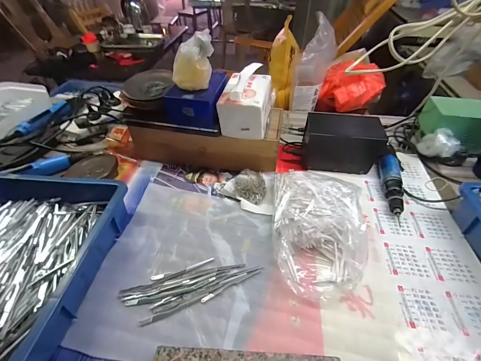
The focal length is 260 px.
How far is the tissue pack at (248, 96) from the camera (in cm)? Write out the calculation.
Endpoints: (252, 62), (252, 139)
Actual size: about 15.8 cm
Size in pixels = 139 - 62 = 77 px
Distance from the camera = focal length * actual size / size in pixels = 260 * 15.8 / 77 = 53.4 cm
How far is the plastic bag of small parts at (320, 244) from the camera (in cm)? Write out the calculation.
Endpoints: (320, 173), (320, 299)
Actual size: about 22.0 cm
Size in pixels = 299 - 173 = 126 px
Distance from the camera = focal length * actual size / size in pixels = 260 * 22.0 / 126 = 45.4 cm
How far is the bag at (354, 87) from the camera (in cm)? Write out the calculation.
Endpoints: (321, 85), (385, 85)
Actual size: about 19.2 cm
Size in pixels = 385 - 321 = 64 px
Distance from the camera = focal length * actual size / size in pixels = 260 * 19.2 / 64 = 78.0 cm
